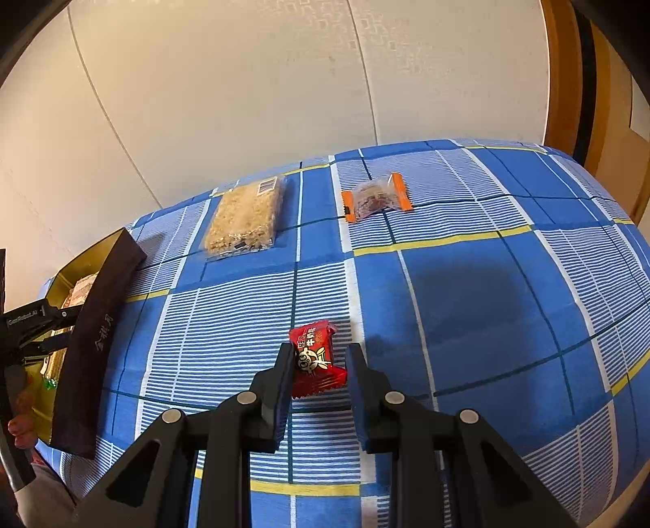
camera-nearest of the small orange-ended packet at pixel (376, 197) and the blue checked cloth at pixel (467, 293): the blue checked cloth
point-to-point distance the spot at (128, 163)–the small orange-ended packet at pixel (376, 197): 414 mm
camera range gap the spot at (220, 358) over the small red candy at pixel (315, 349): 41 mm
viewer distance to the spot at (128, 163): 300 mm
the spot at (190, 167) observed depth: 333 mm
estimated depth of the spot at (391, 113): 288 mm
